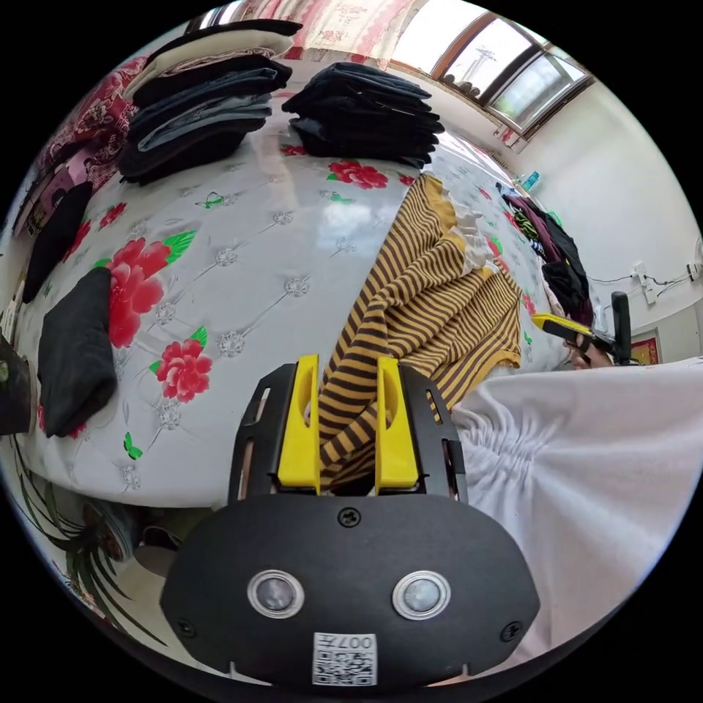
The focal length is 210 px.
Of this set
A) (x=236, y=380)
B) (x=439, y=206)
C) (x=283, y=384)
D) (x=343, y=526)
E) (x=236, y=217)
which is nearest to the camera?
(x=343, y=526)

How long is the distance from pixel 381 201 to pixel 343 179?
108 millimetres

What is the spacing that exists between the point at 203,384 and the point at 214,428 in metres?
0.056

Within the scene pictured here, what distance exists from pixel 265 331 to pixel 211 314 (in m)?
0.081

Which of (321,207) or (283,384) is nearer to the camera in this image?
(283,384)

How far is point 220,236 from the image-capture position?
0.260 m

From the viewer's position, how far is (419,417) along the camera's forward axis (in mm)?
83

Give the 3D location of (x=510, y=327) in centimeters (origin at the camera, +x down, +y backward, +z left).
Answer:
(-6.7, -38.3, -35.3)

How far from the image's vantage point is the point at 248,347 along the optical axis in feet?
0.795

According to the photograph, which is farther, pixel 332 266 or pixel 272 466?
pixel 332 266

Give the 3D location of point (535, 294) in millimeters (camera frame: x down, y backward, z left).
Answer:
(-208, -508, -605)

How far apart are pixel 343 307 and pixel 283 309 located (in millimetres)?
86

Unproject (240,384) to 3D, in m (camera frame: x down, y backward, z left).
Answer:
(0.033, -0.228, 0.137)

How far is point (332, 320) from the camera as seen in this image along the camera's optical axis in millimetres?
282

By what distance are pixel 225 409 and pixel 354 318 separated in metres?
0.207

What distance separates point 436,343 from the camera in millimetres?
309

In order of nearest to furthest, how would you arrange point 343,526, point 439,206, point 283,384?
point 343,526 < point 283,384 < point 439,206

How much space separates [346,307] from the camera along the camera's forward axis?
293 mm

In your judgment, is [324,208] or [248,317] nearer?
[248,317]

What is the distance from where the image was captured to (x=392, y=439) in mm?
75

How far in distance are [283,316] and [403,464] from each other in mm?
245

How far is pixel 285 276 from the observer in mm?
278

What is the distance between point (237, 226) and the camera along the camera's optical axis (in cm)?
27.2
